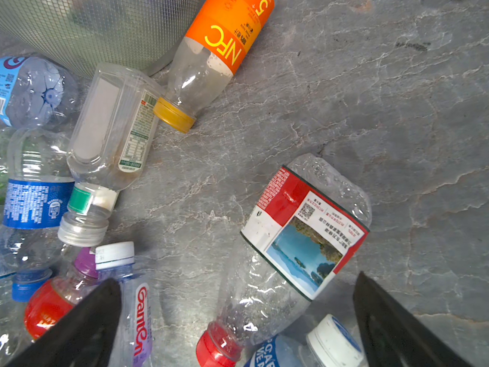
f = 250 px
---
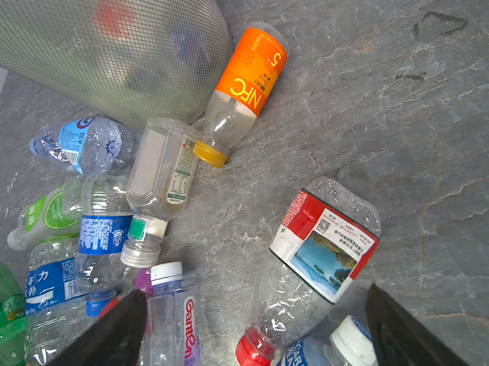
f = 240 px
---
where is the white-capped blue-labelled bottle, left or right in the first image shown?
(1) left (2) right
2
